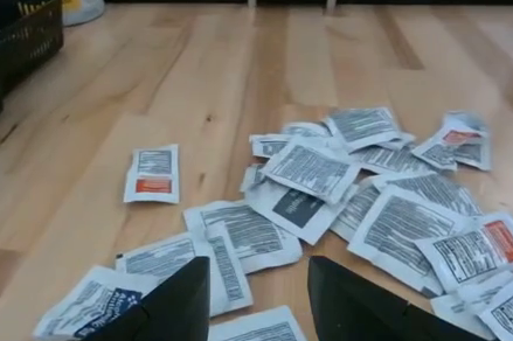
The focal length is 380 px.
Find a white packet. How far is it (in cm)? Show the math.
Pixel: (152, 176)
Endpoints: (127, 174), (178, 174)
Size in the image = 178 - 127 = 51 px
Actual size: about 3.2 cm
Depth = focal length * actual size / size in the image = 380 * 3.2 / 51 = 23.8 cm
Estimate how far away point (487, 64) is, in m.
0.358
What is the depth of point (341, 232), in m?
0.200
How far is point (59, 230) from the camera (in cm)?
21.2
